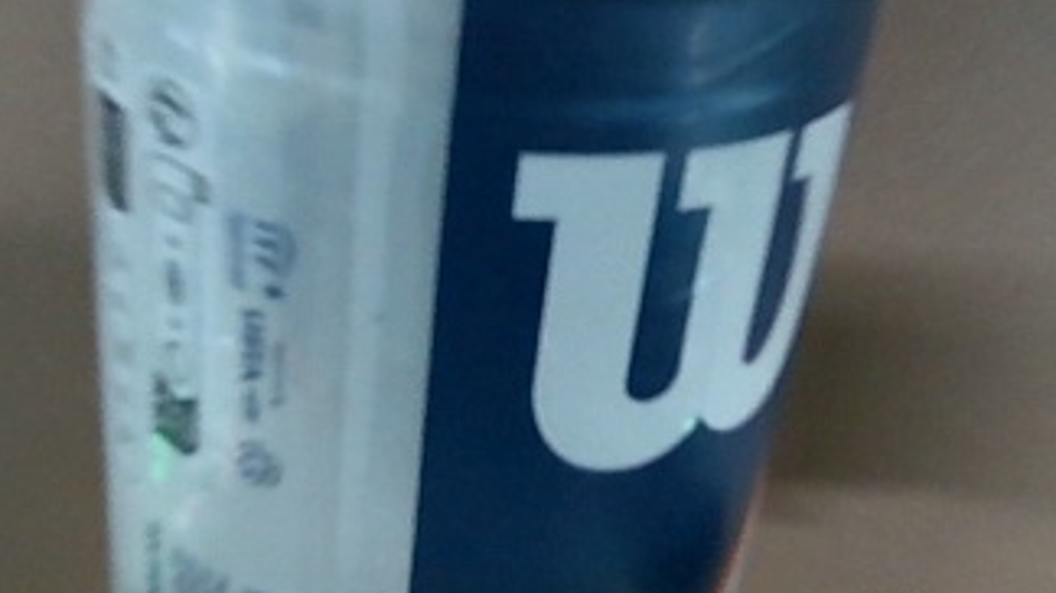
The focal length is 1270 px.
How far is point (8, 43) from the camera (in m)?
0.172
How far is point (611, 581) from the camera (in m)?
0.116
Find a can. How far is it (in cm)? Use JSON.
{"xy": [480, 14], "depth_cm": 9.1}
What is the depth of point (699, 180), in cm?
10.2
